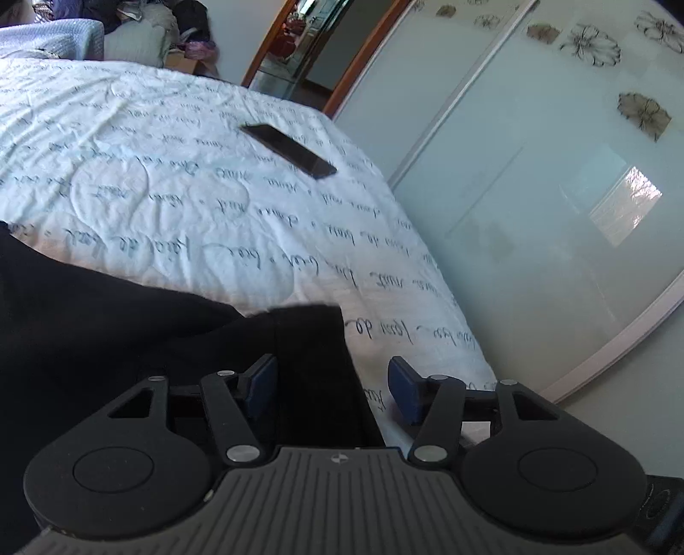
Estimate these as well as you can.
Prompt: ok so the doorway at (307, 43) and the black phone at (290, 149), which one is further away from the camera in this shot
Response: the doorway

Prompt: ok so the white bedspread at (170, 192) and the black pants at (107, 333), which one is further away from the camera in this shot
Response: the white bedspread

Prompt: ok so the sliding wardrobe door at (556, 170) and point (113, 160), which one is further away from the camera in this shot
Response: the sliding wardrobe door at (556, 170)

Prompt: ok so point (518, 397) and point (612, 291), which one is further away from the camera in this shot
Response: point (612, 291)

